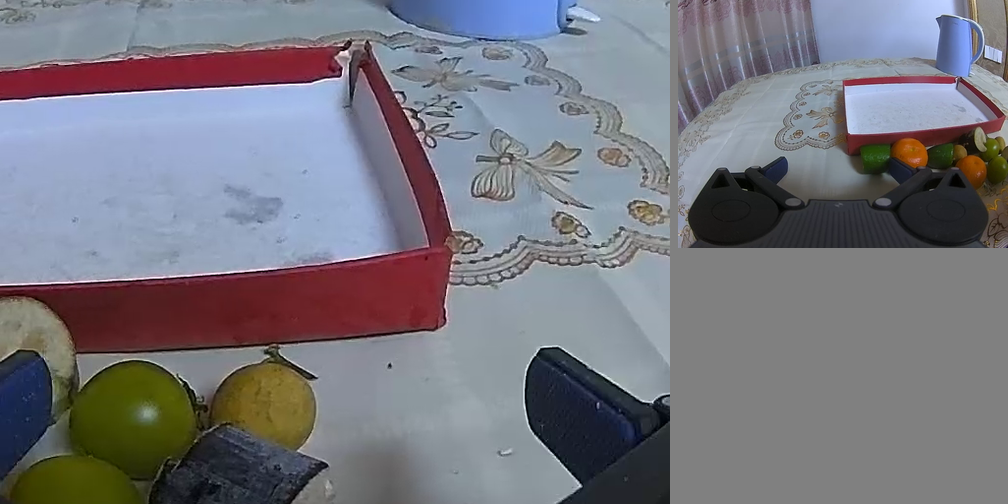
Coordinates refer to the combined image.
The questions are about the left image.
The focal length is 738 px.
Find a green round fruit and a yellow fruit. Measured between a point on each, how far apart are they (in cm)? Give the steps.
Green round fruit: pixel (131, 410), depth: about 18.8 cm
Yellow fruit: pixel (262, 405), depth: about 19.6 cm
Difference across the image: about 3.5 cm
Depth difference = 19.6 - 18.8 = 0.8 cm
Straight-line distance = sqrt(difference across the image^2 + depth difference^2) = sqrt(3.5^2 + 0.8^2) = 3.6 cm
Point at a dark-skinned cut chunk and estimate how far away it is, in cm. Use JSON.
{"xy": [240, 496], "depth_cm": 15.6}
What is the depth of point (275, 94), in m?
0.399
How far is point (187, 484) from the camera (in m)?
0.161
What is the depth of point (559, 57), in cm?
49.4
